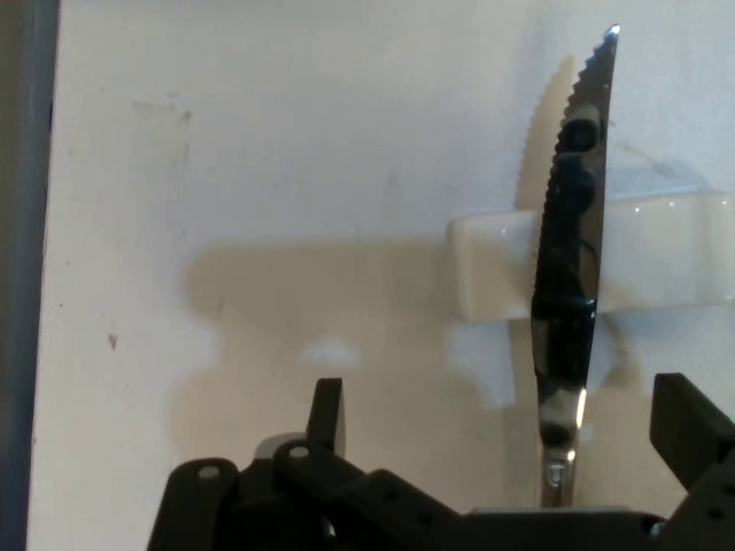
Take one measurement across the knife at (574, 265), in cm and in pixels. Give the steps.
Actual span ~ 1.7 cm
Edges: (537, 261), (600, 268)
Span in the image = sqrt((600 - 537)**2 + (268 - 261)**2) = 63 px
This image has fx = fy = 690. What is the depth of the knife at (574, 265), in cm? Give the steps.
Depth = focal length * actual span / span in the image = 690 * 1.7 / 63 = 18.6 cm
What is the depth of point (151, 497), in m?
0.239
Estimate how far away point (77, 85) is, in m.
0.231
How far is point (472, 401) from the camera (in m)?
0.223
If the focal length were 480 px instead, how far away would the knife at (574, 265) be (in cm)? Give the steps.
Depth = focal length * actual span / span in the image = 480 * 1.7 / 63 = 13.0 cm
